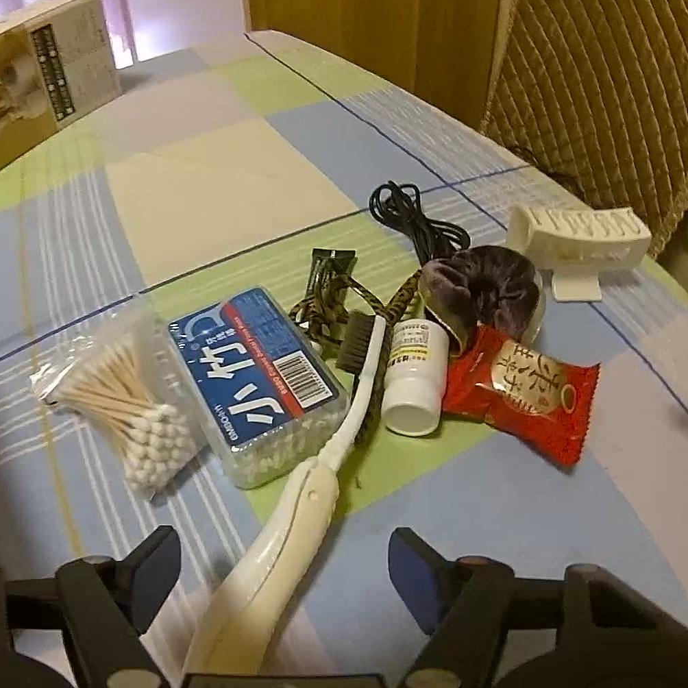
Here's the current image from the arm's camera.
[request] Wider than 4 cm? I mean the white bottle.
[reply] no
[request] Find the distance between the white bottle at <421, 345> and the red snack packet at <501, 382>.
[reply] 3.8 cm
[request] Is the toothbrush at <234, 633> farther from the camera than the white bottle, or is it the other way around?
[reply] the white bottle
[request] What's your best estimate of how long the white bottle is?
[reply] 5.3 cm
